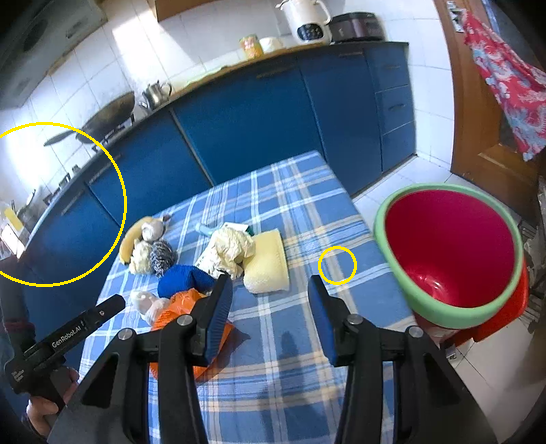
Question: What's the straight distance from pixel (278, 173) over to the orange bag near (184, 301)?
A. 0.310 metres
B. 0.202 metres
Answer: A.

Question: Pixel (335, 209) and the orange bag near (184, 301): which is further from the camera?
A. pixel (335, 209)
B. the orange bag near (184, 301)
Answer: A.

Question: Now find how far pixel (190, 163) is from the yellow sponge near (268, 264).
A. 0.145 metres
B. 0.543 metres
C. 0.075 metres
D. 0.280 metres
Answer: B.

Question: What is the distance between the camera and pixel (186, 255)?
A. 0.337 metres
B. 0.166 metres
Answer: A.

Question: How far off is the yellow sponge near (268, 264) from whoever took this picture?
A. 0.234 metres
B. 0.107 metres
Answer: A.

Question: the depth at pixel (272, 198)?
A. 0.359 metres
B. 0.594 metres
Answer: A.

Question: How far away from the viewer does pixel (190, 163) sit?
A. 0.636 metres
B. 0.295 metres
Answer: A.

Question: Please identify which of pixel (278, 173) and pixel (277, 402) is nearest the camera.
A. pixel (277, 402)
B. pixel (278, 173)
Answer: A.

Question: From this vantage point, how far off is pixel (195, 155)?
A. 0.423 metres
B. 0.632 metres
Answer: B.

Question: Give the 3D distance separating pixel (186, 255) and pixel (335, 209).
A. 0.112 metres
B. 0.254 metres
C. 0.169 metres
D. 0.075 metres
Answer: B.

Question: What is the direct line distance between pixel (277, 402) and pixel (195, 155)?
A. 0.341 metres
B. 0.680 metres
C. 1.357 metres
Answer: B.

